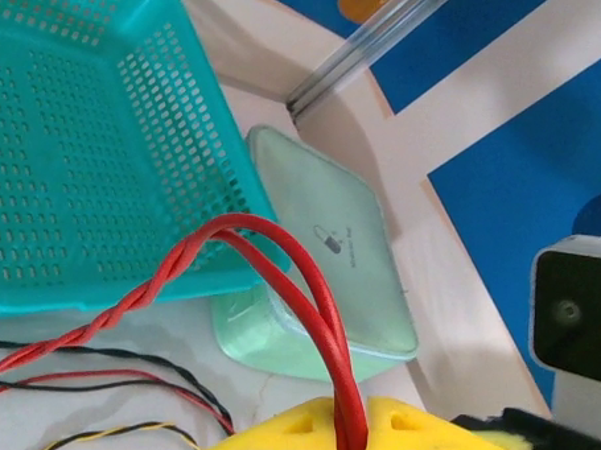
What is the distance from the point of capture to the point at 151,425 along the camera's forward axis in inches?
15.74

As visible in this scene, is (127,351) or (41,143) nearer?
(127,351)

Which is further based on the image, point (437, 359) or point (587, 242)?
point (437, 359)

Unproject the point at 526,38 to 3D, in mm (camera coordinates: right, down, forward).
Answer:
(308, -254, 685)

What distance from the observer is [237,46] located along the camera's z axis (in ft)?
2.443

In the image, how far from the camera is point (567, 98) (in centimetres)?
65.1

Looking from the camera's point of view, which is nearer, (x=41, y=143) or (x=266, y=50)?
(x=41, y=143)

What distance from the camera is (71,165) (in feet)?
1.564

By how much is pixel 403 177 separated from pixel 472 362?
0.293 metres

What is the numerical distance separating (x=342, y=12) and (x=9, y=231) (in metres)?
0.553

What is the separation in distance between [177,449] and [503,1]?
685 millimetres

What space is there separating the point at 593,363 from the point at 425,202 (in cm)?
63.5

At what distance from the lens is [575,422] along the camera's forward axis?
0.162m

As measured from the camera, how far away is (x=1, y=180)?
0.421 metres

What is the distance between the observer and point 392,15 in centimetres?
78.5

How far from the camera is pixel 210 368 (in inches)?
18.47

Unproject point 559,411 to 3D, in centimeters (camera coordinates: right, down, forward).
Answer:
(8.7, 6.3, 16.6)

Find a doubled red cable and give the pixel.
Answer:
[307,301]
